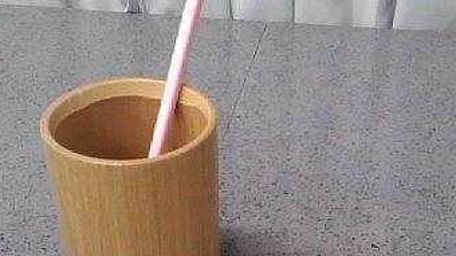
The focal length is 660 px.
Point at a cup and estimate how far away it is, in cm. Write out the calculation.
Location: (138, 216)
Edges: (60, 224), (218, 218)
Size in the image = √((218 - 60)² + (224 - 218)²) = 158 px
Actual size ≈ 7.6 cm
Depth = focal length · actual size / size in the image = 660 · 7.6 / 158 = 31.7 cm
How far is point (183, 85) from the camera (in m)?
0.340
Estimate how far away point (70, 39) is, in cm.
70.0
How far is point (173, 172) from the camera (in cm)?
29.3
